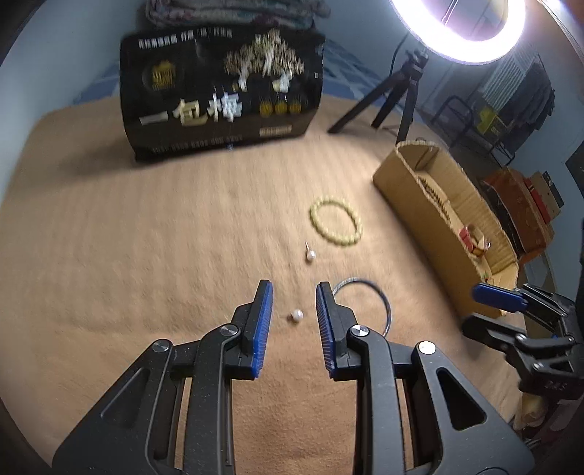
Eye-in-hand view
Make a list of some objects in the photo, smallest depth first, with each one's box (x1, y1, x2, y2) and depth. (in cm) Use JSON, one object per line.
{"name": "black package", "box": [120, 25, 324, 162], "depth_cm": 17.6}
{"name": "pearl earring", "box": [289, 309, 304, 323], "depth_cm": 17.8}
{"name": "pale yellow bead bracelet", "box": [310, 196, 363, 246], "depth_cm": 22.8}
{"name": "black tripod", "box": [328, 50, 429, 143], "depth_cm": 24.5}
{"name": "cardboard box", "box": [373, 141, 518, 318], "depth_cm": 30.7}

